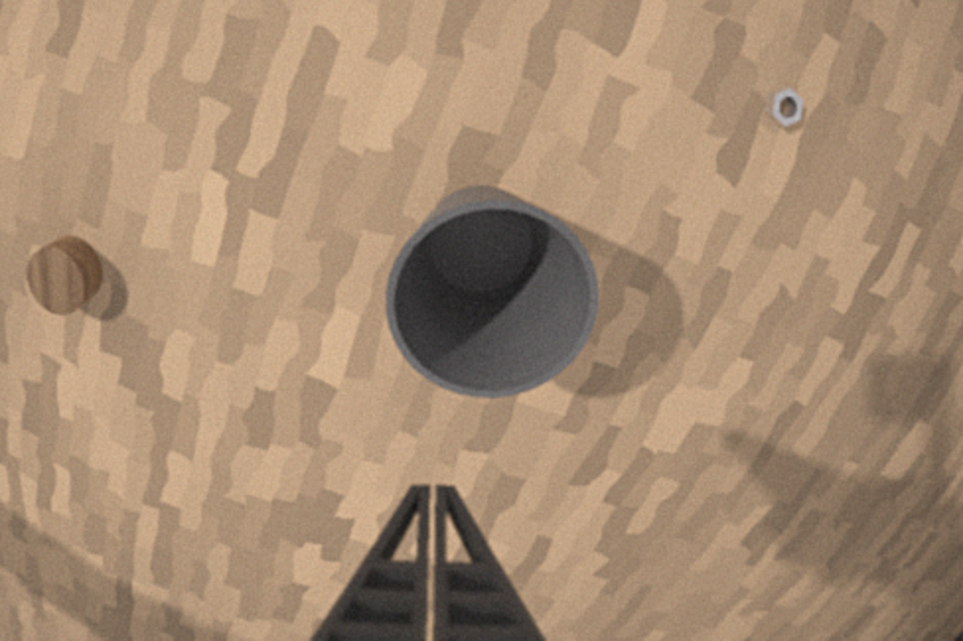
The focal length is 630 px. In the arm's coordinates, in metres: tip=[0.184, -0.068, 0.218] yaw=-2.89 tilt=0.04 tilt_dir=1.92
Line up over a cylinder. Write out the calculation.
Cylinder: at (64, 275)
Spot straight below the gripper: (436, 236)
Offset right in the image ≈ -0.182 m
Offset up in the image ≈ -0.015 m
Image right, in the arm's axes = (cos(yaw), sin(yaw)) = (cos(-2.89), sin(-2.89)) = (-0.969, -0.249)
Image up, in the arm's axes = (-sin(yaw), cos(yaw)) = (0.249, -0.969)
Move = offset right * image right + offset up * image up = -0.182 * (-0.969, -0.249) + (-0.015) * (0.249, -0.969) = (0.173, 0.060) m
New position = tip + move = (0.184, -0.068) + (0.173, 0.060) = (0.357, -0.008) m
Length of the move = sqrt(0.173^2 + 0.060^2) = 0.183 m
Lined up before moving (within 0.02 m)? 0.183 >= 0.02, so no
